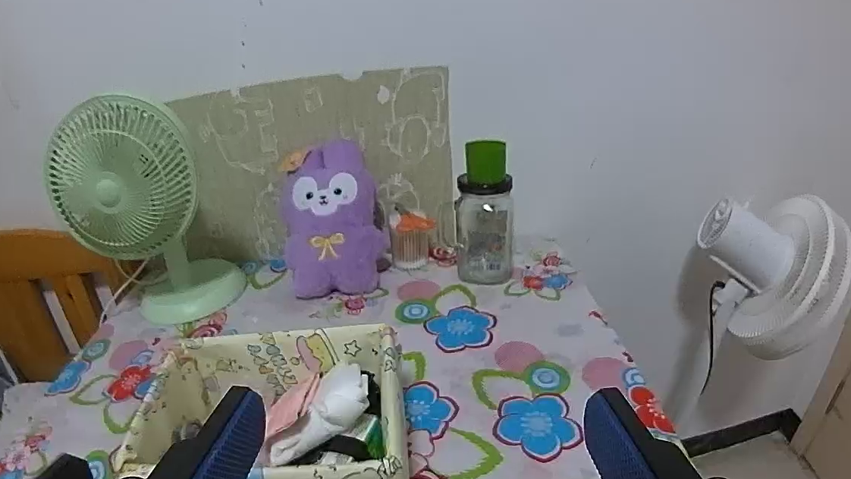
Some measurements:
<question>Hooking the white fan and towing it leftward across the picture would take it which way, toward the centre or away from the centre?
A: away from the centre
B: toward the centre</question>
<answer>B</answer>
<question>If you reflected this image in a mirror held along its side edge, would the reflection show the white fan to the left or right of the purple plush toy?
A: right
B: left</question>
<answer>B</answer>
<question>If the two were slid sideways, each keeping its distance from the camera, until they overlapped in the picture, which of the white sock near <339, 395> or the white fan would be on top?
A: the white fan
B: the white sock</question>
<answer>B</answer>
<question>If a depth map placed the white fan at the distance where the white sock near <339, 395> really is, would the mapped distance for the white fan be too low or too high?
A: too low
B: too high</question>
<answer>A</answer>
